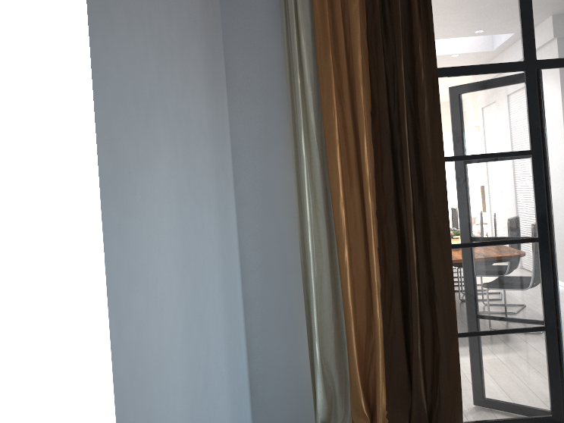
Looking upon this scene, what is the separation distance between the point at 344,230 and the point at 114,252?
2122mm

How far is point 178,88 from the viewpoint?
2452 millimetres

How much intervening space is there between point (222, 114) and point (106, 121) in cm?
192

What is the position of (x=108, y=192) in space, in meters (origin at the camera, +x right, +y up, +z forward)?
(-0.40, 0.05, 1.59)

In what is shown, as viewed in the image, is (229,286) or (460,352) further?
(460,352)

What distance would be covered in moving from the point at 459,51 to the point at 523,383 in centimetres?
199

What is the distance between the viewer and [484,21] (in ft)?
12.6

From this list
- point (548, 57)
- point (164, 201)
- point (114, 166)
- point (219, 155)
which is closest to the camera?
point (114, 166)

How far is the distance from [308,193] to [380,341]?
34.5 inches

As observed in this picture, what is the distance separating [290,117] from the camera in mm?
3670

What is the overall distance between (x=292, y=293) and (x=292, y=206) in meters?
0.48

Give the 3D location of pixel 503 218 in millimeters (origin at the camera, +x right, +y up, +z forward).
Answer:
(1302, -43, 3881)

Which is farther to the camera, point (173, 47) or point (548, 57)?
point (548, 57)

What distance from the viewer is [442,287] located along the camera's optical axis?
11.5ft

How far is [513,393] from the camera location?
3915 millimetres

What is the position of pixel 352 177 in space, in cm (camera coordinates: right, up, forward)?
(38, 18, 363)

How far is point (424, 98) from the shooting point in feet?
11.6

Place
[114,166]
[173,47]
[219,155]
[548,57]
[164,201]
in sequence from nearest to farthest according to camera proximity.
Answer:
[114,166], [164,201], [173,47], [219,155], [548,57]

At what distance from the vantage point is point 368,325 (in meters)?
3.65

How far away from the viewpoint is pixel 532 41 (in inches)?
150

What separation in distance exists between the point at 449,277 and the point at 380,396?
72 cm

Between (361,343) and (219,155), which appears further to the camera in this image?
(361,343)

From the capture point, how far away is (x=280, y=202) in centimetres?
374
